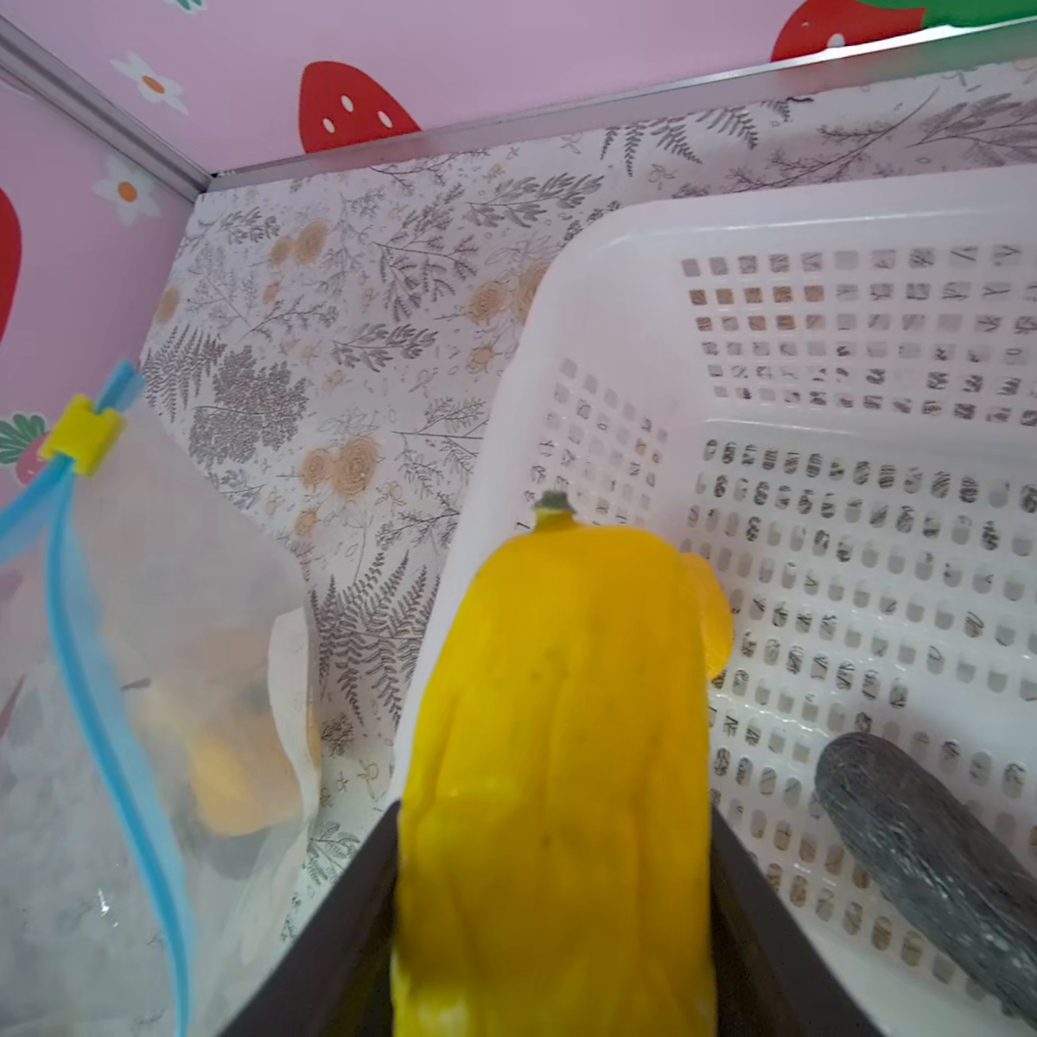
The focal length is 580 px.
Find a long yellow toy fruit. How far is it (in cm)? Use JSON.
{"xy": [553, 926], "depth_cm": 6.7}
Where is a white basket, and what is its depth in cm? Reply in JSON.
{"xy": [858, 383], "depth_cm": 23.4}
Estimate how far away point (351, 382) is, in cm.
43.9
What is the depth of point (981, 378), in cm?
20.9
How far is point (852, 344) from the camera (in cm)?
22.0
